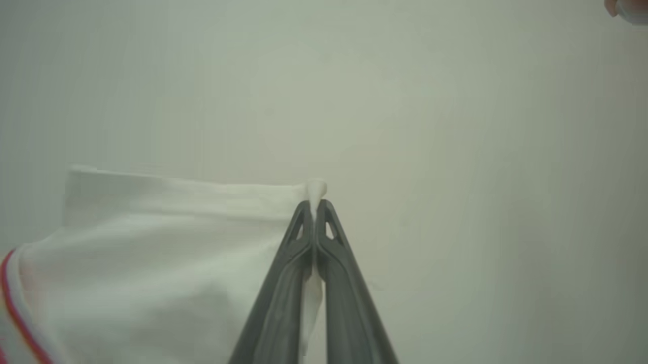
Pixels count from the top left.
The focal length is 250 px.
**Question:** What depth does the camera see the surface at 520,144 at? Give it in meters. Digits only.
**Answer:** 0.439

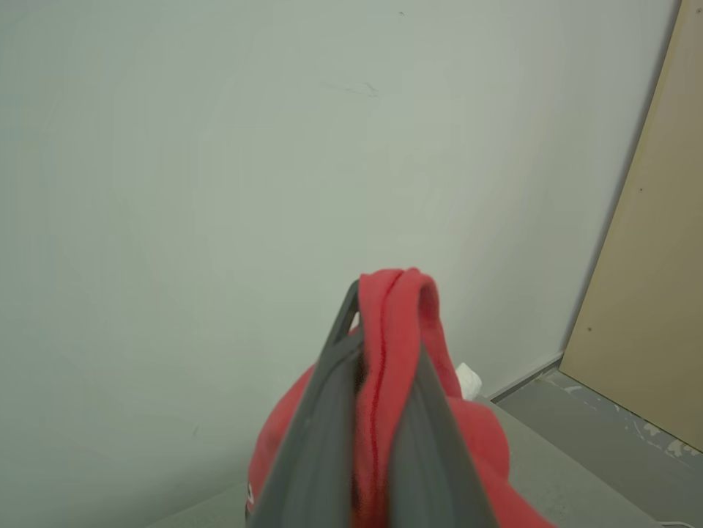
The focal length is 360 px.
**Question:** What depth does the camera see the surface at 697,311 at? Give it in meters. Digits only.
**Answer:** 0.901

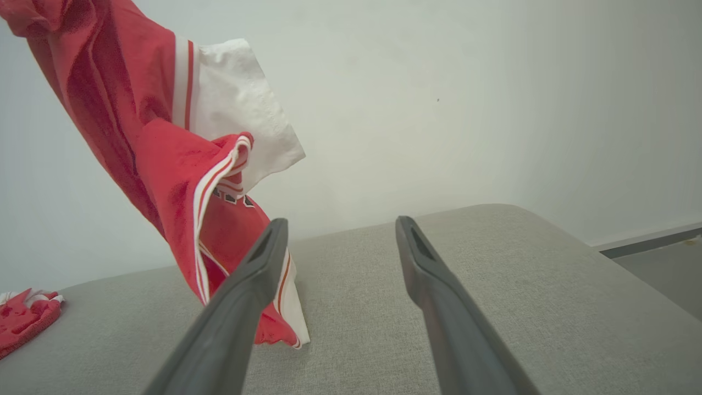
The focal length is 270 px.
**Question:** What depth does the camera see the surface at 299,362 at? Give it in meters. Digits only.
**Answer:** 0.263

